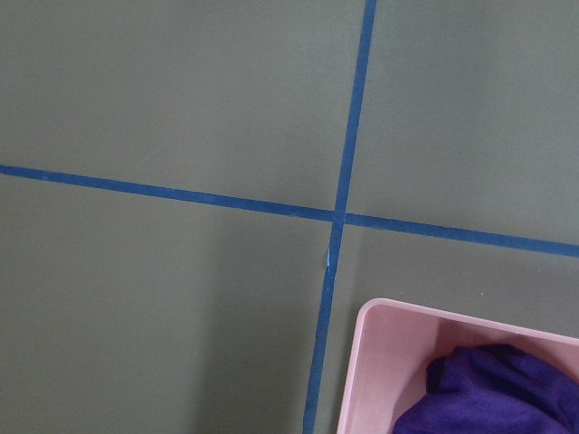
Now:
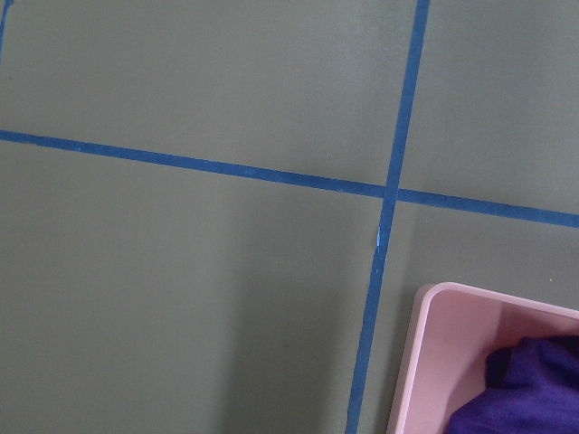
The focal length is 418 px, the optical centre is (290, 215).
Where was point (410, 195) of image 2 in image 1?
[356, 219]
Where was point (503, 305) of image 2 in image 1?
[438, 318]
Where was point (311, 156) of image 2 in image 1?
[267, 184]
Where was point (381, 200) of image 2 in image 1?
[330, 223]
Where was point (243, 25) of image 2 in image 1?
[203, 64]
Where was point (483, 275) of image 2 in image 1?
[422, 291]
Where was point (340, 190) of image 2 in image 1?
[293, 215]
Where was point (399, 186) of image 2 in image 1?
[346, 211]
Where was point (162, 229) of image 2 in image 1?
[126, 253]
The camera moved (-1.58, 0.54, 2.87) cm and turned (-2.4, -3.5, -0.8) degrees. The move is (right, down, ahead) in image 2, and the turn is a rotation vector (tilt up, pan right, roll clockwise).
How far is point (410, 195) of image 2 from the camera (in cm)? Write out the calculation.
In image 1: (356, 219)
Lens distortion: small
Without the rotation = (356, 219) rotated by (2.4, 3.5, 0.8) degrees = (383, 203)
Shift in x = 383 - 410 = -27 px
Pixels from centre = 383 - 290 = 93 px
Depth = (focal length * move right - pixels from centre * move ahead) / shift = (418 * (-1.58) - 93 * 2.87) / (-27) = (-660.44 - 266.91) / (-27) = -927.35 / (-27) = 34.3 cm
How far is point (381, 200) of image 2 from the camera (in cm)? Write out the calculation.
In image 1: (330, 223)
Lens distortion: small
Without the rotation = (330, 223) rotated by (2.4, 3.5, 0.8) degrees = (356, 206)
Shift in x = 356 - 381 = -25 px
Pixels from centre = 356 - 290 = 66 px
Depth = (focal length * move right - pixels from centre * move ahead) / shift = (418 * (-1.58) - 66 * 2.87) / (-25) = (-660.44 - 189.42) / (-25) = -849.86 / (-25) = 34.0 cm
